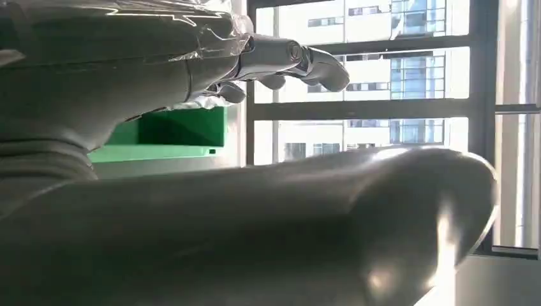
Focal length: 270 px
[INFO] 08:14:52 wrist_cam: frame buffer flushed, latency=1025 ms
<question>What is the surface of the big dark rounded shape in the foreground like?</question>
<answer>It looks smooth and slightly glossy, with bright highlights near its rounded end.</answer>
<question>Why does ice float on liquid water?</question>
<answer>Ice is less dense than liquid water because its molecules are spaced further apart in the frozen crystal.</answer>
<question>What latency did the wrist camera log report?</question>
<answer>The log reported a latency of 1025 ms.</answer>
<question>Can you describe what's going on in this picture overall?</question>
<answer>A dark robotic hand fills much of the view, with its fingers reaching towards a bright window. Something green sits behind the hand, and buildings can be seen through the glass.</answer>
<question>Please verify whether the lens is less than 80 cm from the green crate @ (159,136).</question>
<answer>yes</answer>
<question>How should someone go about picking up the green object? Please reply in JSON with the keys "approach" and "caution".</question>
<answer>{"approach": "Move the hand clear for a better view, then take hold of a firm edge.", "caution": "Part of it is hidden, so check whether anything is in it before lifting."}</answer>
